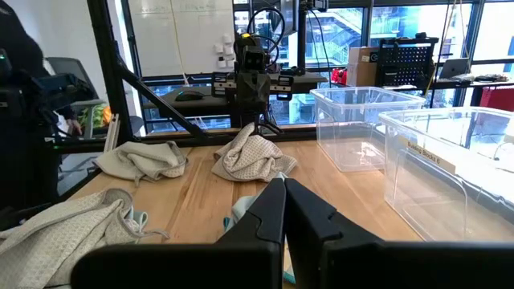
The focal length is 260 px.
How far should I advance the hand so its fingertips are level with the tubs at pixel column 458, row 160? Answer in centimetres.
=> Close to 14.4 centimeters.
Which way, and how far, should the hand shift sideways to be centered on the tubs at pixel column 458, row 160? Answer in centimetres.
=> Maybe 18.8 centimeters to the right.
